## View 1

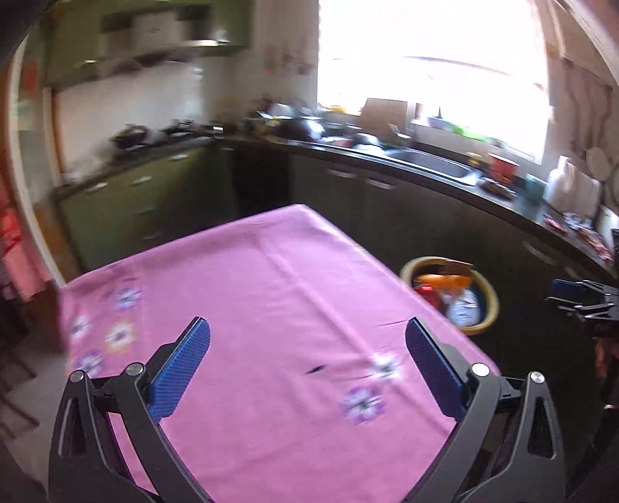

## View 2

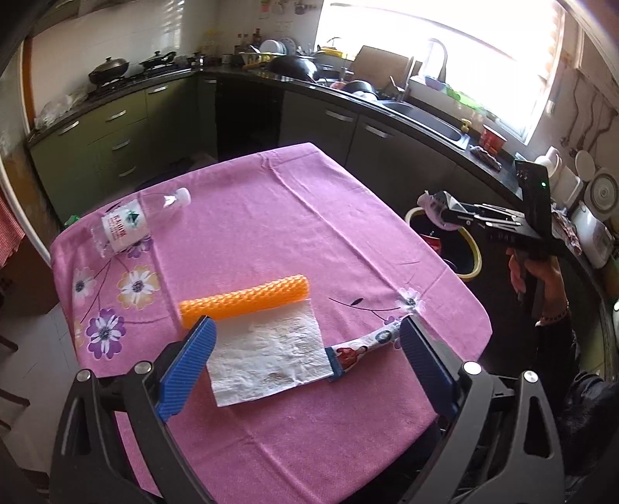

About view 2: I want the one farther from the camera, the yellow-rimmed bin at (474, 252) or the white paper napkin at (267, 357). the yellow-rimmed bin
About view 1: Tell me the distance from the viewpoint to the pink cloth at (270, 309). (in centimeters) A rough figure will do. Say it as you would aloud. thirty-four centimetres
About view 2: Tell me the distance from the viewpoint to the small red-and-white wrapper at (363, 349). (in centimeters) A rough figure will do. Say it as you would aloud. twenty-four centimetres
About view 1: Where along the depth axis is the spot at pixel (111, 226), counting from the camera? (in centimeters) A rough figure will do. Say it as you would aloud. one hundred twenty-six centimetres
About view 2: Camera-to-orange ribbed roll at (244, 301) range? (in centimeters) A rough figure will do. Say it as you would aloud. twenty-three centimetres
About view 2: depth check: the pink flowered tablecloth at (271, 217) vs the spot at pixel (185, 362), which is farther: the pink flowered tablecloth at (271, 217)
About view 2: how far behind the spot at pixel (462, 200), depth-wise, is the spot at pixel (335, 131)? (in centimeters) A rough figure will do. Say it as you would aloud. nineteen centimetres
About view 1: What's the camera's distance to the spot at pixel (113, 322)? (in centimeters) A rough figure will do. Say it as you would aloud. twenty-nine centimetres
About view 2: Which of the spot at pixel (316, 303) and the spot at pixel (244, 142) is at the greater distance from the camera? the spot at pixel (244, 142)
